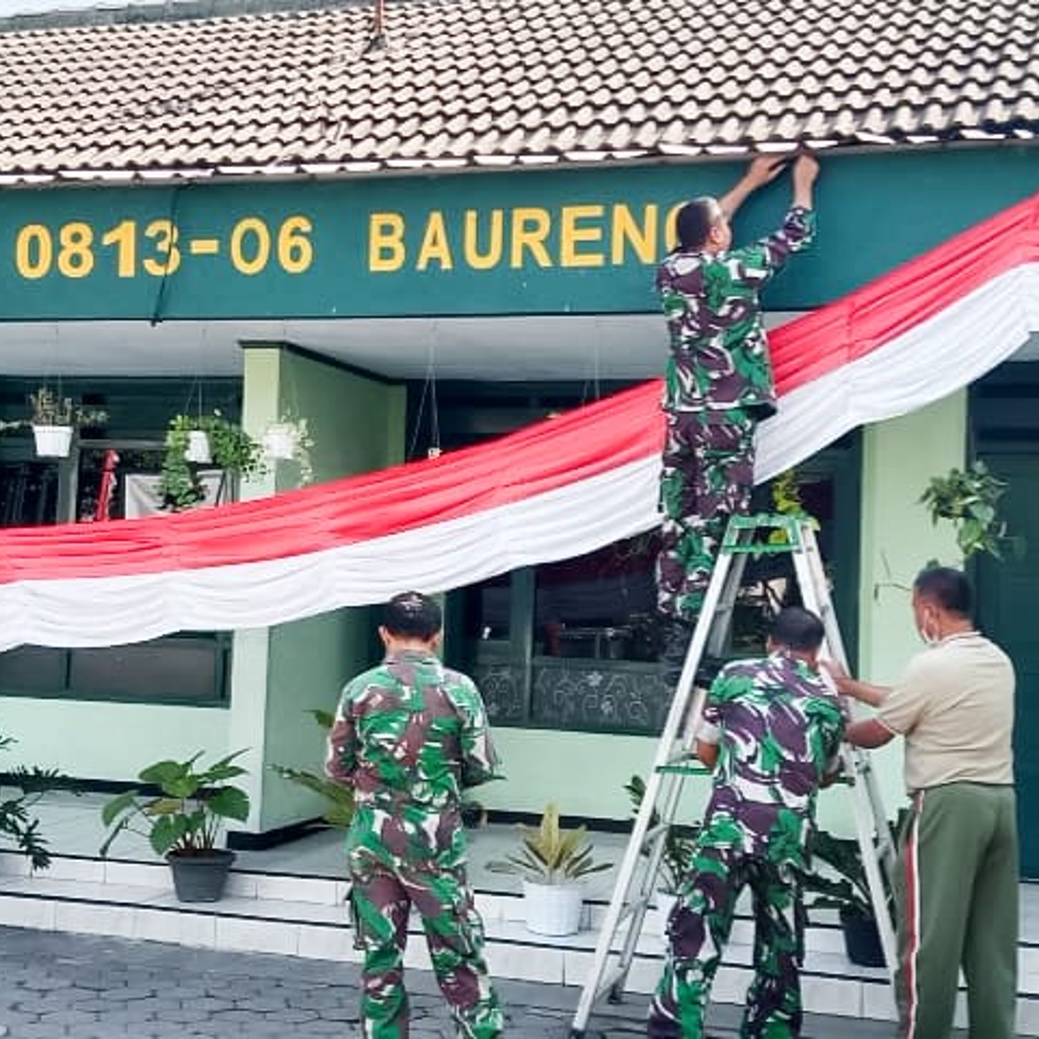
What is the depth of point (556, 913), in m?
6.793
